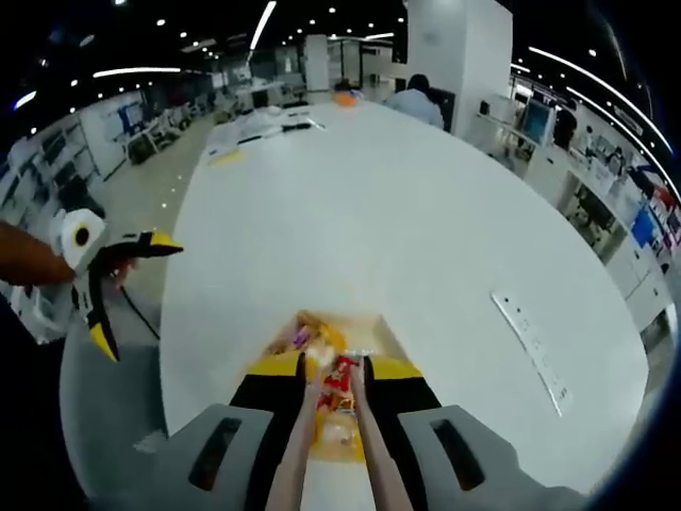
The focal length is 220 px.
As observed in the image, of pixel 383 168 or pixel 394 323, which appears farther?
pixel 383 168

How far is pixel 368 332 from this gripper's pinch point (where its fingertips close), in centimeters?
18.3

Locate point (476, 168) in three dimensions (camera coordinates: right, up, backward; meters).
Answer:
(0.509, 0.322, -0.664)

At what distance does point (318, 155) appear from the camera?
2.316 ft

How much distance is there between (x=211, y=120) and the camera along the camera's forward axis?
4.447 meters

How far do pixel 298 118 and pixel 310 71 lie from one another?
189.74 inches

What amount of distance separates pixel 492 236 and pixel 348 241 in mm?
338

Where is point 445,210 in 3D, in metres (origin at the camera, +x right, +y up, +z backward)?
(0.263, 0.113, -0.494)

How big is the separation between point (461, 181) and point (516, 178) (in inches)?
13.92

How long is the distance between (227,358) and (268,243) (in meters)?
0.235

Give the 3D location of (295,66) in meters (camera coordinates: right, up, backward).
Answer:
(-0.999, 4.605, -3.943)

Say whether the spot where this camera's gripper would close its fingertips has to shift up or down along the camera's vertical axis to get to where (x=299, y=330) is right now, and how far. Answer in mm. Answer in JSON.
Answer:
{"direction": "down", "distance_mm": 42}

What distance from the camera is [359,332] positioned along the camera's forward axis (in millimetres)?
302

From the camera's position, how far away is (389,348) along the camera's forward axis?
0.273 m

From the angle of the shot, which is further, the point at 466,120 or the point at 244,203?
the point at 466,120

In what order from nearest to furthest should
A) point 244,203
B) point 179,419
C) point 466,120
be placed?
1. point 179,419
2. point 244,203
3. point 466,120

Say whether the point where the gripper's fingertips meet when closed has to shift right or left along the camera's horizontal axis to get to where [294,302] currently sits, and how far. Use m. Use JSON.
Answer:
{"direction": "left", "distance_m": 0.078}

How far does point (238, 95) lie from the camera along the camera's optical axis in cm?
388.8

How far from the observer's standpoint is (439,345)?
28.8cm

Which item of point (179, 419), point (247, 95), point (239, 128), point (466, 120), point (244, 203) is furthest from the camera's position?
point (247, 95)

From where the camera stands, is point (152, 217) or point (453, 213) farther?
point (152, 217)

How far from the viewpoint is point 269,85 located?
3964 millimetres

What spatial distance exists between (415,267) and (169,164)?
4710 millimetres

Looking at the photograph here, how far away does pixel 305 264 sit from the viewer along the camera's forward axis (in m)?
0.397

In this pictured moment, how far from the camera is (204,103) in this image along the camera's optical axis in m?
4.119

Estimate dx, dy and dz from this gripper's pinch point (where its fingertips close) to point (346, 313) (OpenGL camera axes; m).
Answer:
(0.002, -0.022, -0.174)

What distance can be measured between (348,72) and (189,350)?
615.0 cm
